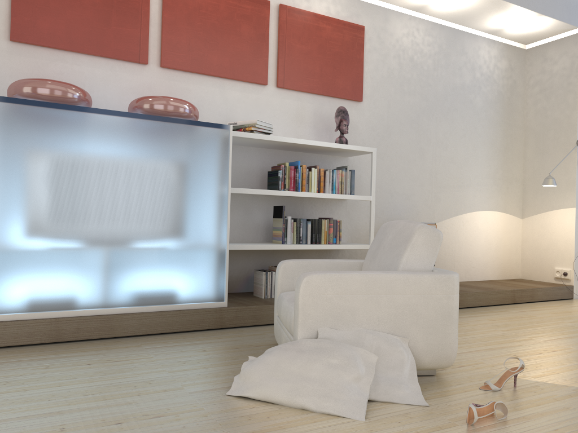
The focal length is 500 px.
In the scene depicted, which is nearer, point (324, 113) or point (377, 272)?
point (377, 272)

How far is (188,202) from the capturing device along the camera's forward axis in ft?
12.1

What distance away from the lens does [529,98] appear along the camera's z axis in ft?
21.4

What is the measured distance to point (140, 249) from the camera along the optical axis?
11.5 feet

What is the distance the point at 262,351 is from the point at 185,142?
1590 mm

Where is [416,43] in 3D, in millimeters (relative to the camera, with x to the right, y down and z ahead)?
(1436, -1952, 5647)

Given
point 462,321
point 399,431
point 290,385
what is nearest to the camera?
point 399,431

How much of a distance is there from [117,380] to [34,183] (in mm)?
1440

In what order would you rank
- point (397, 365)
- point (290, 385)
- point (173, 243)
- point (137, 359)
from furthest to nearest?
point (173, 243) > point (137, 359) > point (397, 365) > point (290, 385)

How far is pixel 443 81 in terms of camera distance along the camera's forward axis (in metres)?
5.86

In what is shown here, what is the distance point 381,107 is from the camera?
17.8 ft

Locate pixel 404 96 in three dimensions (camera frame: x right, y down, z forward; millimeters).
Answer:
(1291, -1335, 5570)

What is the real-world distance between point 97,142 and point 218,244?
112 cm

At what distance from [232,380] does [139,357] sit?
27.5 inches

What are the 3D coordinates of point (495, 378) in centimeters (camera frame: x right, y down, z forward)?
(114, 89, 275)

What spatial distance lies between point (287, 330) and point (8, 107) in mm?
2196

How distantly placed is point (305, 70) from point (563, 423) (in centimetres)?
374

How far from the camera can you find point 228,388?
2.47 metres

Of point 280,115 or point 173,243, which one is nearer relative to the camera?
point 173,243

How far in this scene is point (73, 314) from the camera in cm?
330

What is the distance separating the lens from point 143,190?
3515mm

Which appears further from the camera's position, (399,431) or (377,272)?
(377,272)

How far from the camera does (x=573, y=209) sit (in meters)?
5.96
